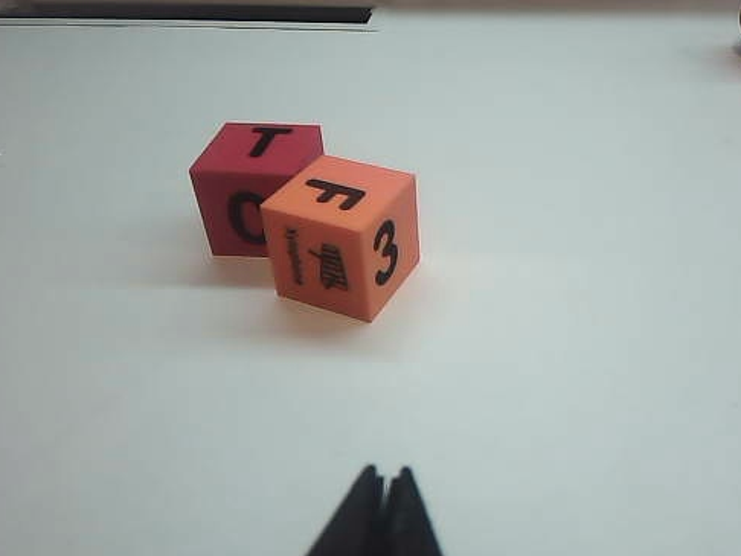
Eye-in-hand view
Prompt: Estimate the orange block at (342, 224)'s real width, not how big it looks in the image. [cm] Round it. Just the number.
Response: 8

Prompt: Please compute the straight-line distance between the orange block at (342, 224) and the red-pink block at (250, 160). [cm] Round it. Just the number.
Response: 7

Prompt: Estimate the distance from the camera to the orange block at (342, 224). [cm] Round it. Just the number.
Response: 29

